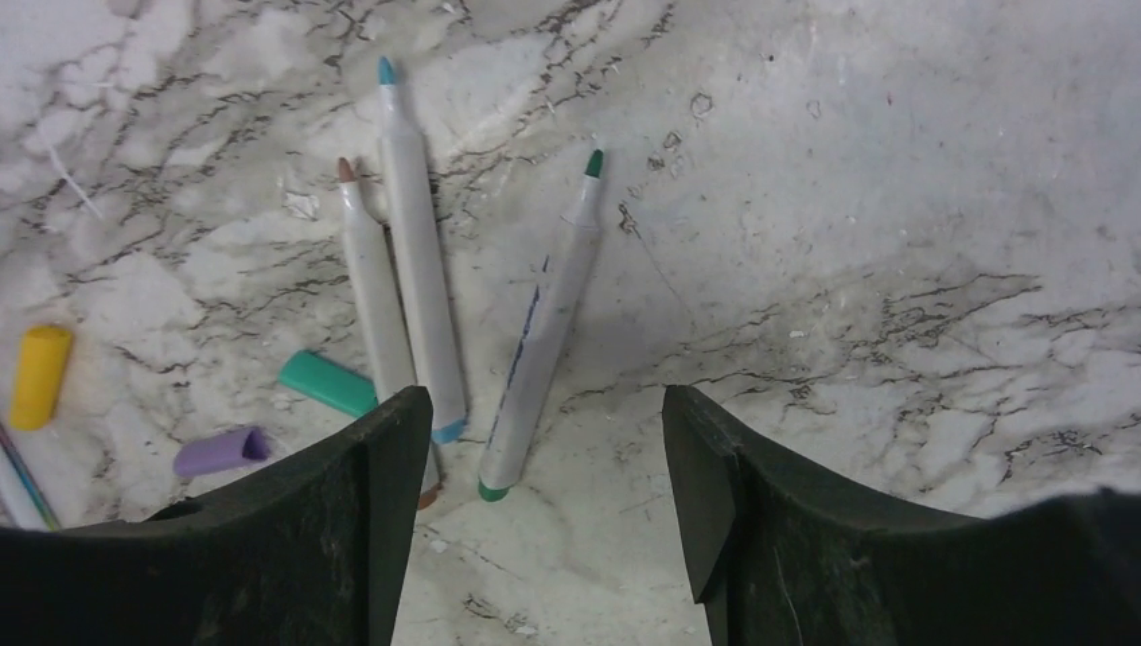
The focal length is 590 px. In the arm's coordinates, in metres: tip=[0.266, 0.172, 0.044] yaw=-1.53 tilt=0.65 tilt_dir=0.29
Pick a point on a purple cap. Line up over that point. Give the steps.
Purple cap: pixel (232, 450)
Where the gripper would land: (570, 362)
Offset right in the image ≈ -0.114 m
Offset up in the image ≈ -0.033 m
Image right, in the arm's axes = (cos(yaw), sin(yaw)) = (cos(-1.53), sin(-1.53)) = (0.041, -0.999)
Image up, in the arm's axes = (-sin(yaw), cos(yaw)) = (0.999, 0.041)
Move = offset right × image right + offset up × image up = -0.114 × (0.041, -0.999) + (-0.033) × (0.999, 0.041) = (-0.038, 0.113) m
New position = tip + move = (0.266, 0.172) + (-0.038, 0.113) = (0.228, 0.285) m
Length of the move = √((-0.038)² + 0.113²) = 0.119 m
Already lined up (within 0.02 m)? 0.119 ≥ 0.02, so no
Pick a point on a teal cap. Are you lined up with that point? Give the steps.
Teal cap: pixel (326, 382)
Where the gripper would land: (570, 362)
Offset right in the image ≈ -0.077 m
Offset up in the image ≈ -0.008 m
Image right, in the arm's axes = (cos(yaw), sin(yaw)) = (cos(-1.53), sin(-1.53)) = (0.041, -0.999)
Image up, in the arm's axes = (-sin(yaw), cos(yaw)) = (0.999, 0.041)
Move = offset right × image right + offset up × image up = -0.077 × (0.041, -0.999) + (-0.008) × (0.999, 0.041) = (-0.011, 0.077) m
New position = tip + move = (0.266, 0.172) + (-0.011, 0.077) = (0.255, 0.249) m
Length of the move = √((-0.011)² + 0.077²) = 0.078 m
Lined up (within 0.02 m)? 0.078 ≥ 0.02, so no
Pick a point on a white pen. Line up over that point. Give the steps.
White pen: pixel (568, 263)
Where the gripper would land: (570, 362)
Offset right in the image ≈ -0.001 m
Offset up in the image ≈ 0.031 m
Image right, in the arm's axes = (cos(yaw), sin(yaw)) = (cos(-1.53), sin(-1.53)) = (0.041, -0.999)
Image up, in the arm's axes = (-sin(yaw), cos(yaw)) = (0.999, 0.041)
Move = offset right × image right + offset up × image up = -0.001 × (0.041, -0.999) + 0.031 × (0.999, 0.041) = (0.031, 0.002) m
New position = tip + move = (0.266, 0.172) + (0.031, 0.002) = (0.297, 0.174) m
Length of the move = √(0.031² + 0.002²) = 0.031 m
Already lined up (within 0.02 m)? 0.031 ≥ 0.02, so no
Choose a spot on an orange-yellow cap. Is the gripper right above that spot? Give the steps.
Orange-yellow cap: pixel (45, 343)
Where the gripper would land: (570, 362)
Offset right in the image ≈ -0.180 m
Offset up in the image ≈ 0.001 m
Image right, in the arm's axes = (cos(yaw), sin(yaw)) = (cos(-1.53), sin(-1.53)) = (0.041, -0.999)
Image up, in the arm's axes = (-sin(yaw), cos(yaw)) = (0.999, 0.041)
Move = offset right × image right + offset up × image up = -0.180 × (0.041, -0.999) + 0.001 × (0.999, 0.041) = (-0.006, 0.180) m
New position = tip + move = (0.266, 0.172) + (-0.006, 0.180) = (0.260, 0.352) m
Length of the move = √((-0.006)² + 0.180²) = 0.180 m
Lined up (within 0.02 m)? 0.180 ≥ 0.02, so no
